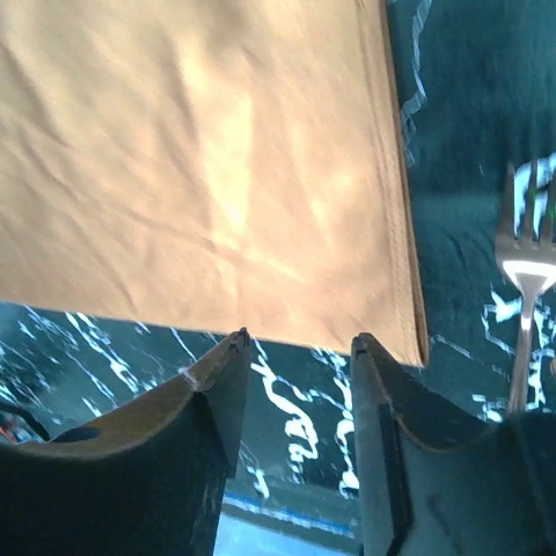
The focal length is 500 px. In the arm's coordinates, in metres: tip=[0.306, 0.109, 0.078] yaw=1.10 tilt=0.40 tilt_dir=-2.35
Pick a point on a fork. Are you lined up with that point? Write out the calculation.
Fork: pixel (535, 261)
Where the gripper would land: (363, 221)
Gap right in the image ≈ 0.064 m
Gap up in the image ≈ 0.000 m
Image right, in the arm's axes = (cos(yaw), sin(yaw)) = (cos(1.10), sin(1.10)) = (0.454, 0.891)
Image up, in the arm's axes = (-sin(yaw), cos(yaw)) = (-0.891, 0.454)
Move = gap right · image right + gap up · image up = 0.064 · (0.454, 0.891) + 0.000 · (-0.891, 0.454) = (0.029, 0.057) m
Target = tip + move = (0.306, 0.109) + (0.029, 0.057) = (0.335, 0.166) m
Distance to move = √(0.029² + 0.057²) = 0.064 m
Lined up (within 0.02 m)? 0.064 ≥ 0.02, so no
